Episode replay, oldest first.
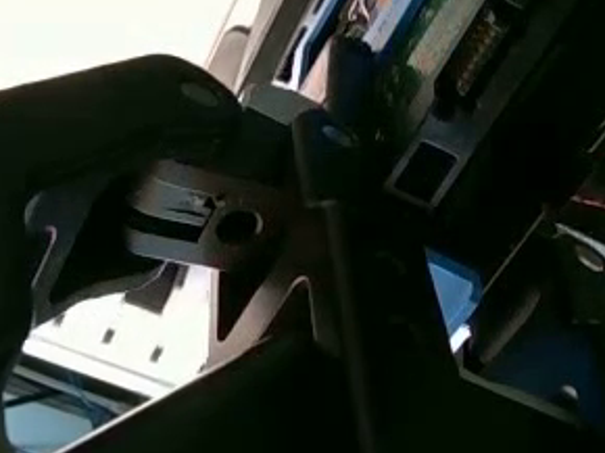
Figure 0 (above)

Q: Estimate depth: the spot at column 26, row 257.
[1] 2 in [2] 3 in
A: [2] 3 in
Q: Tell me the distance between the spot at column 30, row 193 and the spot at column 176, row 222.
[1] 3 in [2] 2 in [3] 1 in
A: [3] 1 in
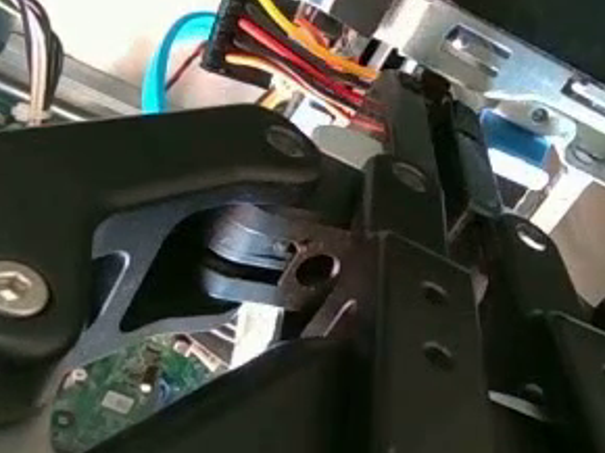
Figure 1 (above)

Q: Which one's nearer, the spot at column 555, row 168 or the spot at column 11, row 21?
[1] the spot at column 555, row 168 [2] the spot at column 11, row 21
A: [1] the spot at column 555, row 168
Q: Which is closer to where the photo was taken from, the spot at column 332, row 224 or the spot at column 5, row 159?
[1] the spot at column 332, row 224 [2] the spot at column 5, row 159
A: [2] the spot at column 5, row 159
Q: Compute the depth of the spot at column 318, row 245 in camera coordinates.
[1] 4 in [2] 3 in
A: [1] 4 in
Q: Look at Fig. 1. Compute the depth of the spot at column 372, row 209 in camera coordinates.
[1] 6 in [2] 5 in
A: [2] 5 in
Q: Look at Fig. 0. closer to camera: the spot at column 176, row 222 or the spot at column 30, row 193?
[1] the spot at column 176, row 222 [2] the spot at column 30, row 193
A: [2] the spot at column 30, row 193
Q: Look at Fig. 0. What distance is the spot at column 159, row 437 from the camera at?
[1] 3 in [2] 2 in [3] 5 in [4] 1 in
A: [1] 3 in
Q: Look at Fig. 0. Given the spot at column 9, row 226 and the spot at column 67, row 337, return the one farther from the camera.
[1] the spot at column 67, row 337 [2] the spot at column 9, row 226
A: [1] the spot at column 67, row 337
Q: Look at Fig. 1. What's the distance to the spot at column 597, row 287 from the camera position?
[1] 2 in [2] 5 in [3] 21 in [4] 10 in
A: [4] 10 in
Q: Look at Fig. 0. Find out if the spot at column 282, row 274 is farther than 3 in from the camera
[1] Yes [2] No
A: [1] Yes
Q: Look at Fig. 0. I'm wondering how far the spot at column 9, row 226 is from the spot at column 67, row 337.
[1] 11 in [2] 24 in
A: [2] 24 in
